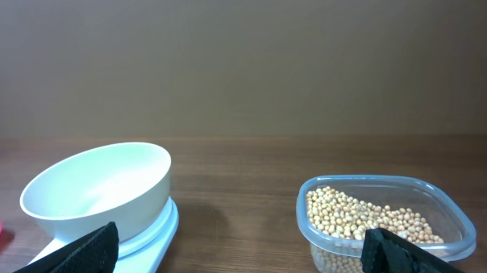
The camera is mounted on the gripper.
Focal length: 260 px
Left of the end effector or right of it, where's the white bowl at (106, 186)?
For the white bowl at (106, 186), it's left.

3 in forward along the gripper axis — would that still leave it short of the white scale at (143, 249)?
Yep.

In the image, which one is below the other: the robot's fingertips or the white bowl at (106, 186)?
In the image, the robot's fingertips are below the white bowl at (106, 186).

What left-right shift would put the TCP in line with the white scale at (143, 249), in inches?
It comes to 4.8 in left.

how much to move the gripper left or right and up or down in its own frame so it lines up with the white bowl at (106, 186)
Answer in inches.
It's 8.2 in left and 5.8 in down.

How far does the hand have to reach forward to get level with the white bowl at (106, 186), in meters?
Around 0.254 m to go.

